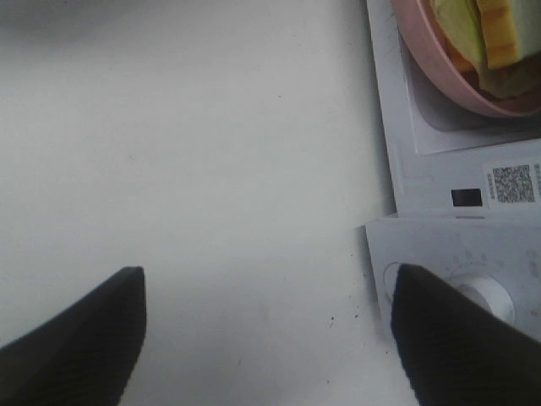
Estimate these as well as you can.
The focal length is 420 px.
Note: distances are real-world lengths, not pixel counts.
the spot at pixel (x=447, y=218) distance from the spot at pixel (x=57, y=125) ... 24.1 cm.
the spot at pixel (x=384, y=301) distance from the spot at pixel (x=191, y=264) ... 14.9 cm.
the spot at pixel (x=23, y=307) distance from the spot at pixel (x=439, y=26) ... 31.6 cm.
